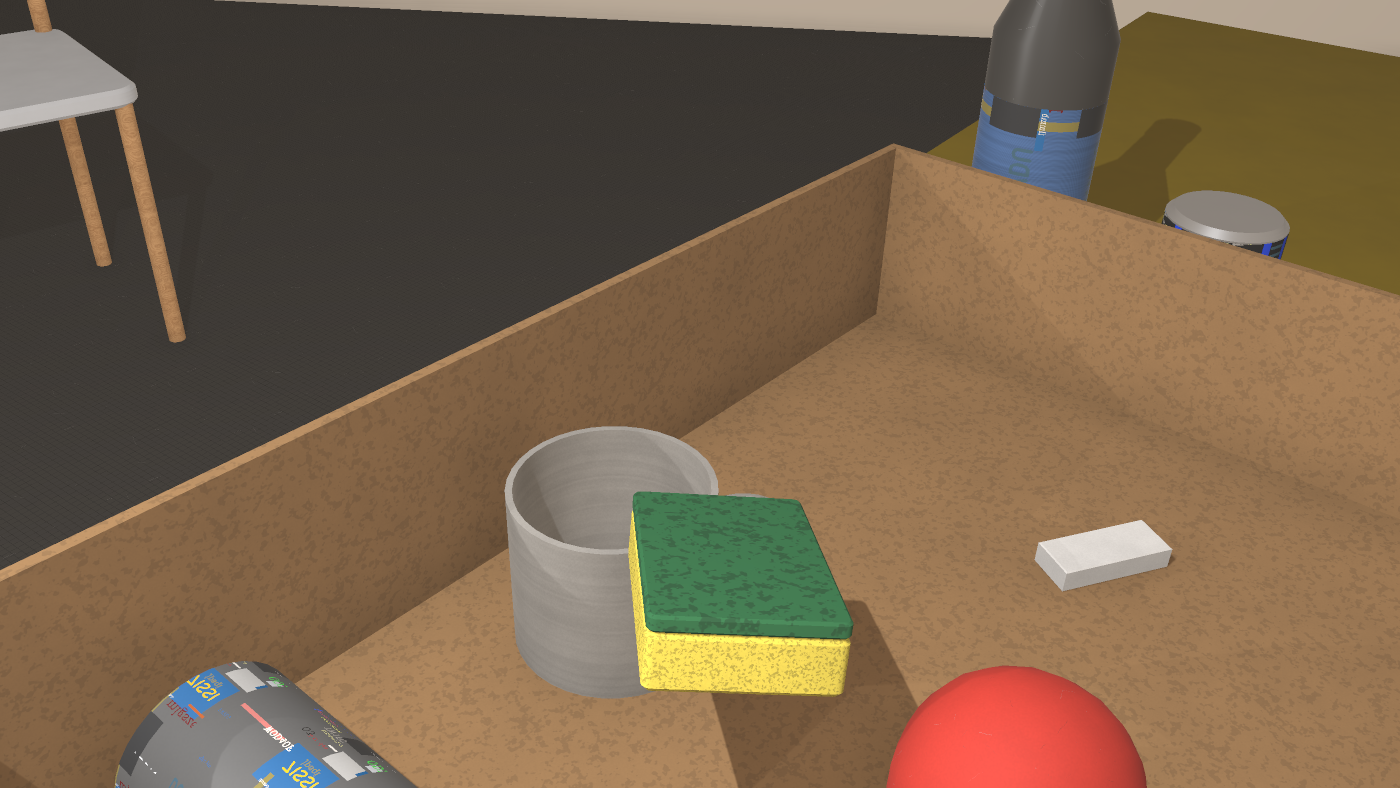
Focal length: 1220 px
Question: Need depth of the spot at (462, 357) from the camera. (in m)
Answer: Roughly 0.528 meters

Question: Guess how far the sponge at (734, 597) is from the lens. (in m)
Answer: Roughly 0.393 meters

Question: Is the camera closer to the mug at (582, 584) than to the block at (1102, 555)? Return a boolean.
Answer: True

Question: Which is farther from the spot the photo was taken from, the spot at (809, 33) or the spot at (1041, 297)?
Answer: The spot at (809, 33)

